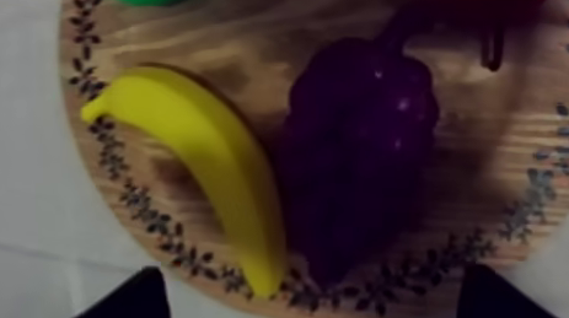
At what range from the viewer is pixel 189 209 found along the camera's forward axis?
257 mm

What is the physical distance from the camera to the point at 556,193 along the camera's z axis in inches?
7.78

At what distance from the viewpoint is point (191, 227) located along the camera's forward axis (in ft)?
0.85

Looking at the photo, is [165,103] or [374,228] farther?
[165,103]

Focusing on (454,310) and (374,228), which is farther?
(454,310)

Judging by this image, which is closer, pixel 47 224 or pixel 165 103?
pixel 165 103

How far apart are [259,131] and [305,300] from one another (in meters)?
0.09

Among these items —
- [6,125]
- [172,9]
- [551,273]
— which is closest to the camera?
[551,273]

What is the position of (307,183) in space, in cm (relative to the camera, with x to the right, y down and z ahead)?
(1.0, 1.0, 19.6)

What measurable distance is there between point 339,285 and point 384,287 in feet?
0.07

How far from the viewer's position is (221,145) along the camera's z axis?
21.3cm

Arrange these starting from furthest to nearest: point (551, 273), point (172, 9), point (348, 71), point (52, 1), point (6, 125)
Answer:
point (6, 125) > point (52, 1) > point (172, 9) > point (551, 273) > point (348, 71)

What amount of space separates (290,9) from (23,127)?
0.653ft

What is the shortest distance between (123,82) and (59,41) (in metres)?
0.07

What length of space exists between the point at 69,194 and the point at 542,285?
0.29 metres

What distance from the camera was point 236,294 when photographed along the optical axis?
25.5 centimetres

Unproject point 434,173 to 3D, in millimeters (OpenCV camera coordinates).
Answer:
(71, 7, 218)

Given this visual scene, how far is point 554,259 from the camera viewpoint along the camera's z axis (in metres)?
0.21

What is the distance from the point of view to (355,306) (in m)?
0.23

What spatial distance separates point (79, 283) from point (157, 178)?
0.12 meters

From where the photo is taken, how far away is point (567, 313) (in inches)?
8.41

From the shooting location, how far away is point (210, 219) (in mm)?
253

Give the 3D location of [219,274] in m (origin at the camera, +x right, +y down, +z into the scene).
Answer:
(-0.036, 0.063, 0.256)
